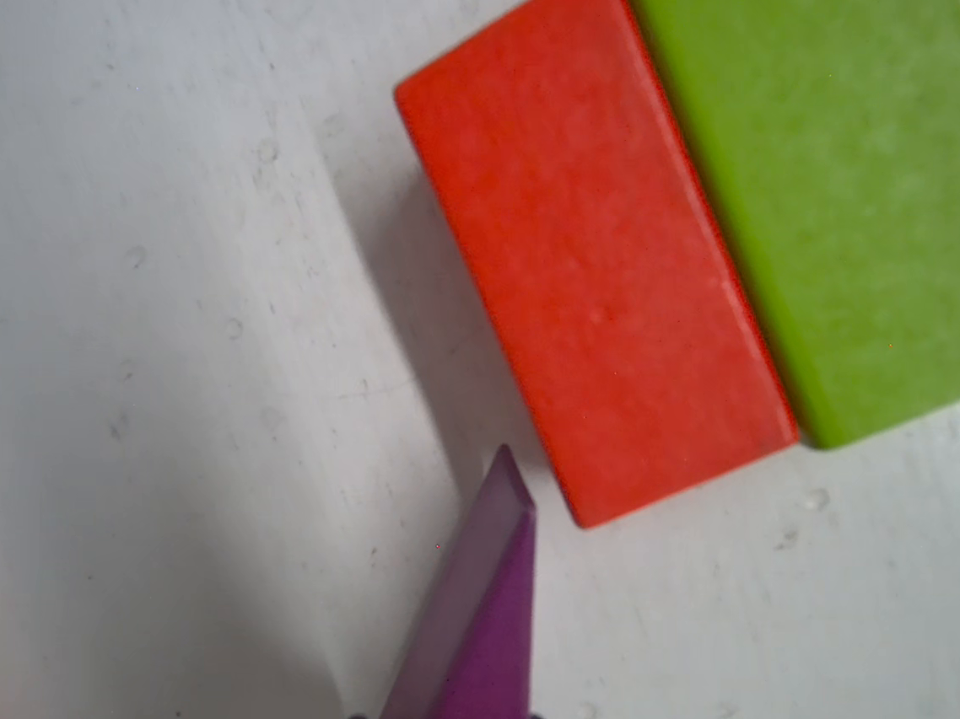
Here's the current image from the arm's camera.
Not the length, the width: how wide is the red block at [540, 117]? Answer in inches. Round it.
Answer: Approximately 1 inch
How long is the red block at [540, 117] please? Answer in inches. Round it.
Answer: Approximately 2 inches
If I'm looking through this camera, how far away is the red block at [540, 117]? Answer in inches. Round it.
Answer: Approximately 3 inches
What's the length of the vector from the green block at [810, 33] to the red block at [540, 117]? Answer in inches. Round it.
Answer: Approximately 1 inch
